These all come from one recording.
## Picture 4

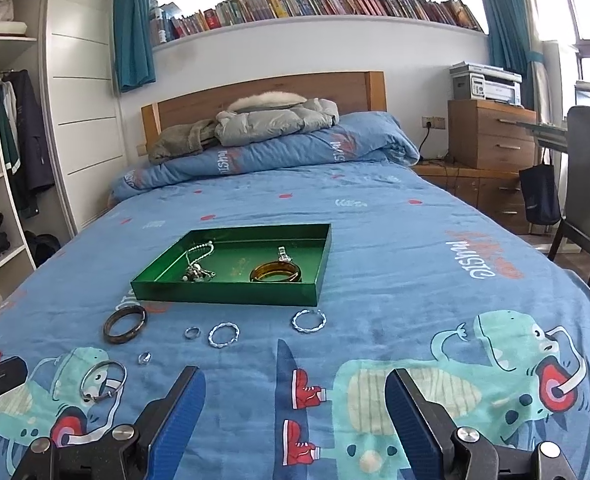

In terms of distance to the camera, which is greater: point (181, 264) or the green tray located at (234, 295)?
point (181, 264)
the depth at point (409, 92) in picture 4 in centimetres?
approximately 177.9 cm
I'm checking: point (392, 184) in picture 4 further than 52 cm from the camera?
yes
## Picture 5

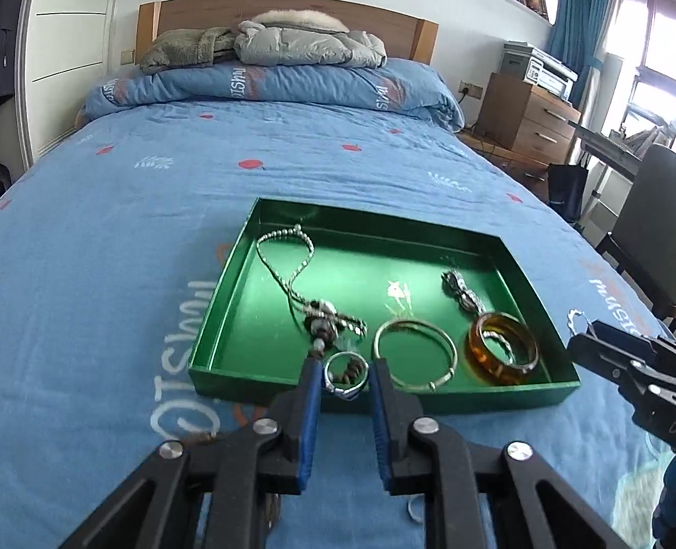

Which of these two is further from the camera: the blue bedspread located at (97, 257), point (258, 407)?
the blue bedspread located at (97, 257)
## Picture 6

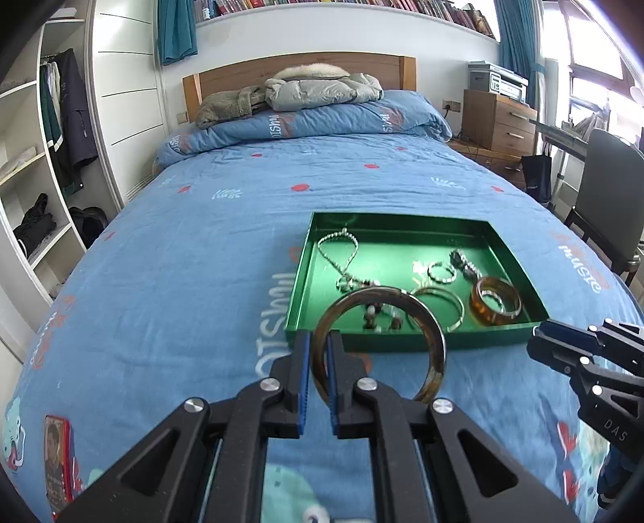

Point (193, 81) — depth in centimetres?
approximately 112.2 cm
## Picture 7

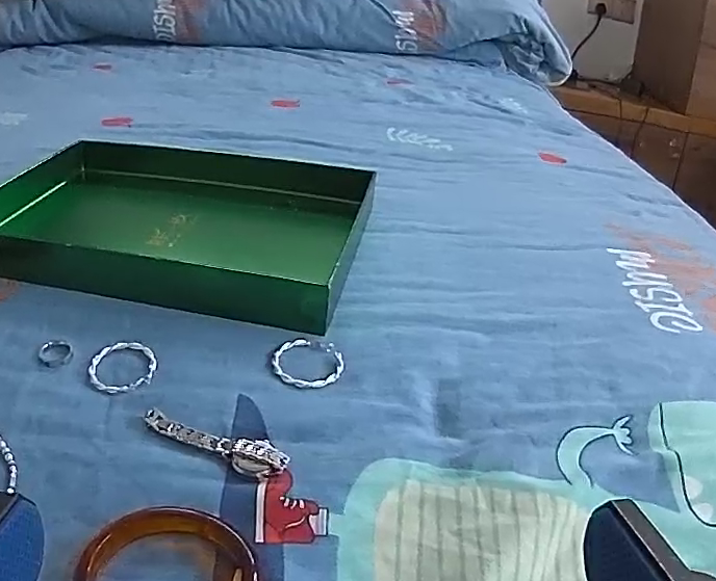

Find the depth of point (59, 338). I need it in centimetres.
approximately 35.9 cm
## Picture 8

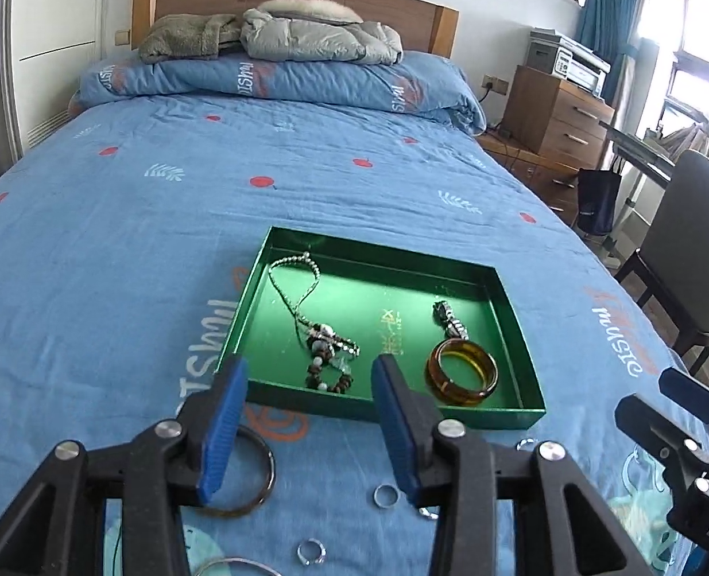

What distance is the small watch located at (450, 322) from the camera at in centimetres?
approximately 38.6 cm
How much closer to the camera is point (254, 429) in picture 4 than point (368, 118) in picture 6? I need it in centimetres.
79.4 cm
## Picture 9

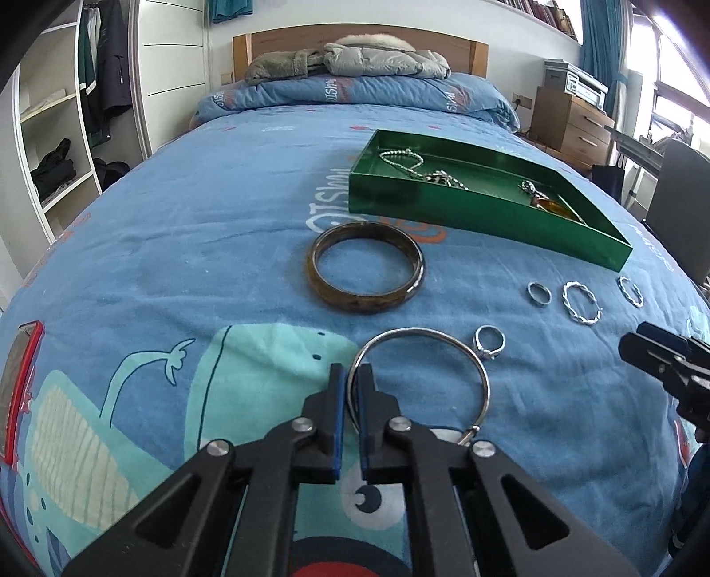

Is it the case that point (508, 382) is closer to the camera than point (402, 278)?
yes
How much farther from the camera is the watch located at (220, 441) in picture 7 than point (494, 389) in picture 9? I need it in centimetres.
18.4 cm
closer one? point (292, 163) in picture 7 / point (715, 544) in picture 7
point (715, 544) in picture 7
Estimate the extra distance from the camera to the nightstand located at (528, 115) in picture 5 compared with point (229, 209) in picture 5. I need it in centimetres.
approximately 93.8 cm
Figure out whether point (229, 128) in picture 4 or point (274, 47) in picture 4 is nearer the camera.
point (229, 128) in picture 4
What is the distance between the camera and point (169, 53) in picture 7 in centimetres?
approximately 124.7 cm
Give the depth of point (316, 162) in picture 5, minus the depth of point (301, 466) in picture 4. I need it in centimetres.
33.7 cm
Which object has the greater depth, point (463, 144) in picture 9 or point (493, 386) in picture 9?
point (463, 144) in picture 9
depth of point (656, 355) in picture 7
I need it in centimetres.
approximately 40.5 cm
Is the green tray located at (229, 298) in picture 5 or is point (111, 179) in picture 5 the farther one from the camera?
point (111, 179) in picture 5
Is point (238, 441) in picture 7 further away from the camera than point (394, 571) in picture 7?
yes
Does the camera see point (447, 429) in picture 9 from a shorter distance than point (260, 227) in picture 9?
yes
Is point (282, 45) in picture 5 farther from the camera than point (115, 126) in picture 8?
yes
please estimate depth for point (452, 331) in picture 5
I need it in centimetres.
approximately 26.4 cm
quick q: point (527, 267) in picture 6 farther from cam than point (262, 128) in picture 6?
no
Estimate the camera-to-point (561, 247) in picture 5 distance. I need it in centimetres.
approximately 47.1 cm
